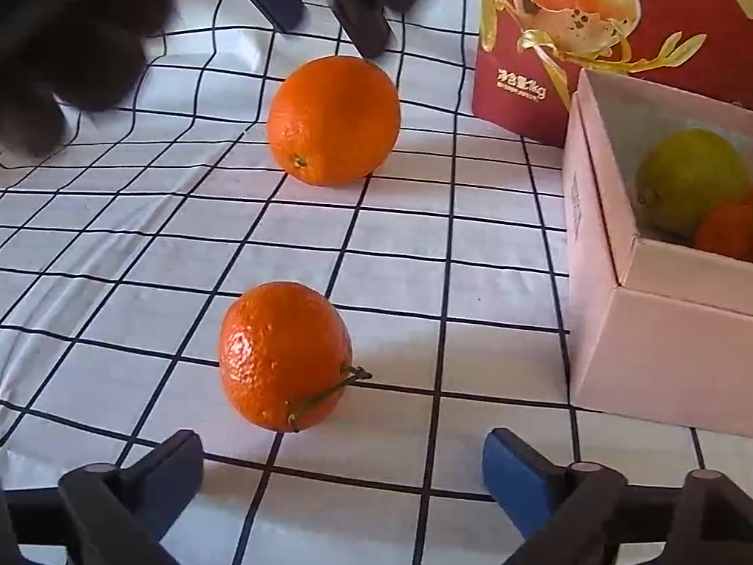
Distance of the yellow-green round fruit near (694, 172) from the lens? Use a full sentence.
In this image, the depth of the yellow-green round fruit near (694, 172) is roughly 224 mm.

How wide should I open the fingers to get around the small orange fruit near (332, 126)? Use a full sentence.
The breadth of the small orange fruit near (332, 126) is about 69 mm.

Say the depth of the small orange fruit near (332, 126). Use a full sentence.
The camera's distance to the small orange fruit near (332, 126) comes out to 257 mm.

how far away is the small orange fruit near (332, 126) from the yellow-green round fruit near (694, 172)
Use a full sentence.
Measured point to point, the yellow-green round fruit near (694, 172) and the small orange fruit near (332, 126) are 181 mm apart.

